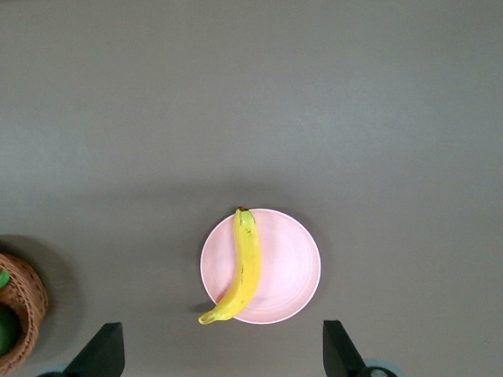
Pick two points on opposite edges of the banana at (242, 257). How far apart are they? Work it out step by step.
Real size ≈ 16.7 cm
Endpoints: (222, 320), (255, 222)
Size in pixels = √((255 - 222)² + (320 - 222)²) = 103 px
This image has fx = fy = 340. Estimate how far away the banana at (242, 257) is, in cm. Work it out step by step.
Distance from the camera = focal length · real size / size in pixels = 340 · 16.7 / 103 = 55.1 cm
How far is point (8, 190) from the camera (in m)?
0.590
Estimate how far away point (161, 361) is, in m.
0.619
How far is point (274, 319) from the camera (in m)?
0.572
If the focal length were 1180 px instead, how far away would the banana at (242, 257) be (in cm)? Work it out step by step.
Distance from the camera = focal length · real size / size in pixels = 1180 · 16.7 / 103 = 191.3 cm
